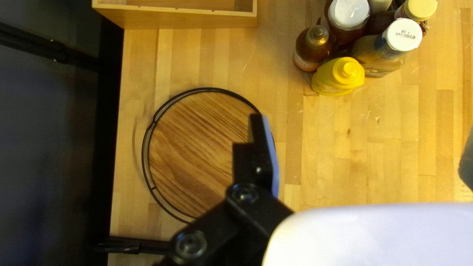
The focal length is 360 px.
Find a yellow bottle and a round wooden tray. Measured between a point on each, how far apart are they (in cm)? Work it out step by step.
Yellow bottle: pixel (338, 75), depth ≈ 51.7 cm
Round wooden tray: pixel (200, 123), depth ≈ 65.4 cm
Gap across the image ≈ 22.2 cm
Depth gap = 65.4 - 51.7 = 13.7 cm
Distance = √(gap across the image² + depth gap²) = √(22.2² + 13.7²) = 26.1 cm
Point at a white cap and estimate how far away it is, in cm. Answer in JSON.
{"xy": [350, 5], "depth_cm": 51.1}
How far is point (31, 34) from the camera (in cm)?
68.8
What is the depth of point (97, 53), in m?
0.93
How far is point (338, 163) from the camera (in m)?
0.64
